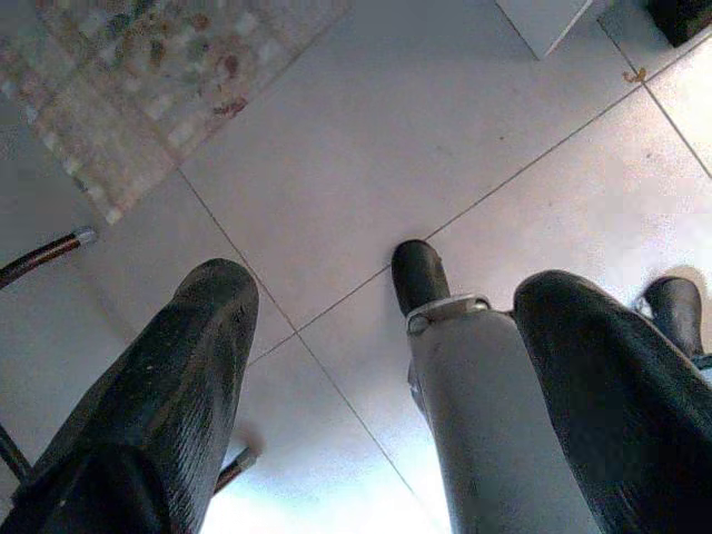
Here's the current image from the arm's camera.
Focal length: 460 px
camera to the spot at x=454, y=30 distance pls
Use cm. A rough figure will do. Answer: around 60 cm
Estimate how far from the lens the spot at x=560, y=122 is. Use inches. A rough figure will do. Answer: around 23 in
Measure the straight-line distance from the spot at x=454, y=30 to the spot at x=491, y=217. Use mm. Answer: around 252 mm
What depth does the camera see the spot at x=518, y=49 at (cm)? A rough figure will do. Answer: around 59 cm
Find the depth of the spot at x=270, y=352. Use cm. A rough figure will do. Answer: around 68 cm
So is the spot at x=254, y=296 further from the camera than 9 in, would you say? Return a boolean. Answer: false
